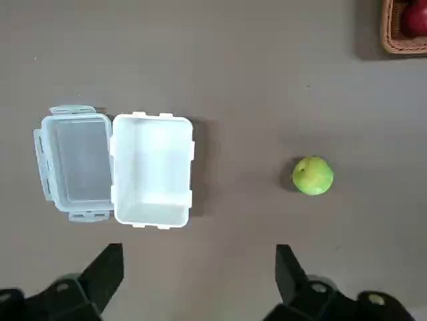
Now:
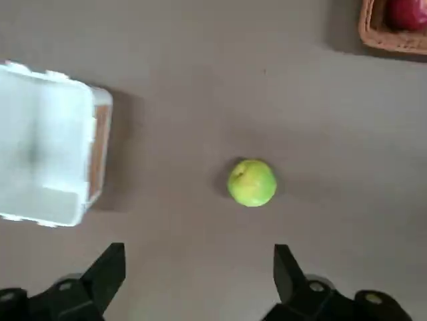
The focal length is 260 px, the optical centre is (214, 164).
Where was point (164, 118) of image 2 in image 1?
[234, 134]
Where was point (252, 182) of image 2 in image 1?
[313, 175]
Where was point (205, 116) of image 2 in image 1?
[266, 128]
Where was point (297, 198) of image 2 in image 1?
[349, 183]
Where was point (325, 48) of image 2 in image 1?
[355, 60]
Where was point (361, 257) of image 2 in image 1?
[414, 228]
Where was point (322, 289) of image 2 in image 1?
on the gripper
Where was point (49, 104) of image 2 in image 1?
[146, 137]
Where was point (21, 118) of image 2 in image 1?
[128, 150]
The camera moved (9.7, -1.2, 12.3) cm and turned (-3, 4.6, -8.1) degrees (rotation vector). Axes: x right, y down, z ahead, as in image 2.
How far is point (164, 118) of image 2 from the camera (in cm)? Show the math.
Same point in image 1: (234, 134)
Lens distortion: small
Without the rotation = (234, 134) rotated by (3, -4.6, 8.1) degrees = (218, 122)
Shift in x = 218 - 164 = 54 px
Pixels from centre = 218 - 214 = 4 px
Depth = (focal length * move right - pixels from centre * move ahead) / shift = (260 * 9.7 - 4 * 12.3) / 54 = (2522 - 49.2) / 54 = 2472.8 / 54 = 45.8 cm
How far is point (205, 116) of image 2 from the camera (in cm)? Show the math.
Same point in image 1: (266, 128)
Lens distortion: small
Without the rotation = (266, 128) rotated by (3, -4.6, 8.1) degrees = (250, 121)
Shift in x = 250 - 205 = 45 px
Pixels from centre = 250 - 214 = 36 px
Depth = (focal length * move right - pixels from centre * move ahead) / shift = (260 * 9.7 - 36 * 12.3) / 45 = (2522 - 442.8) / 45 = 2079.2 / 45 = 46.2 cm
